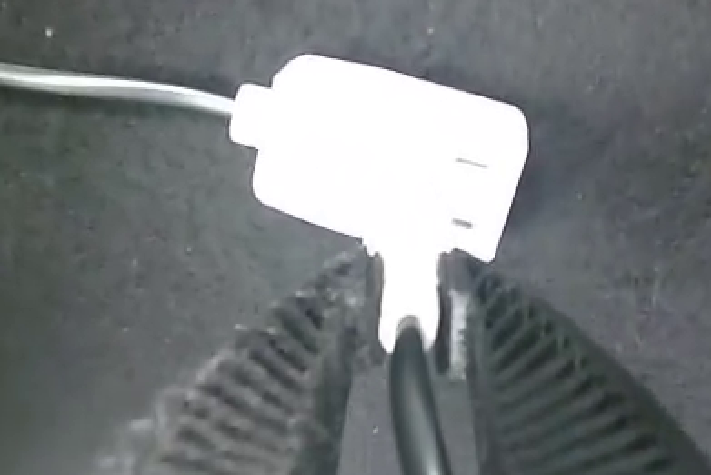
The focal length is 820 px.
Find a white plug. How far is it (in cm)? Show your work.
Position in the image: (386, 159)
Edges: (253, 171), (497, 241)
Span in pixels = sqrt((497 - 253)^2 + (241 - 171)^2) = 254 px
True span ≈ 4.9 cm
Distance from the camera = focal length * true span / span in pixels = 820 * 4.9 / 254 = 15.8 cm
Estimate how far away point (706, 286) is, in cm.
17.5
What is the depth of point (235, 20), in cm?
16.0
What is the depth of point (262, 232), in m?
0.174
